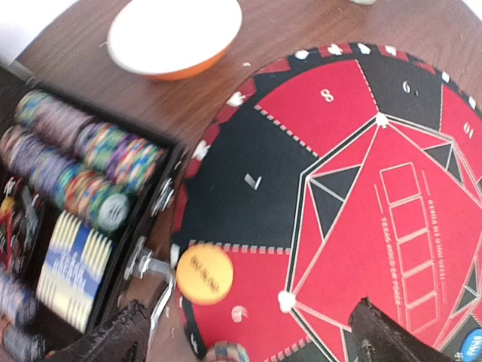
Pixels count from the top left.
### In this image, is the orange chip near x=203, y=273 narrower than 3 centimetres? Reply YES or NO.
NO

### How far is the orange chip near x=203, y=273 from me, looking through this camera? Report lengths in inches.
8.0

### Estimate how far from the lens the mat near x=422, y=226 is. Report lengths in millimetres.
222

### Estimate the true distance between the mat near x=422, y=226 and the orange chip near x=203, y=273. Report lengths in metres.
0.223

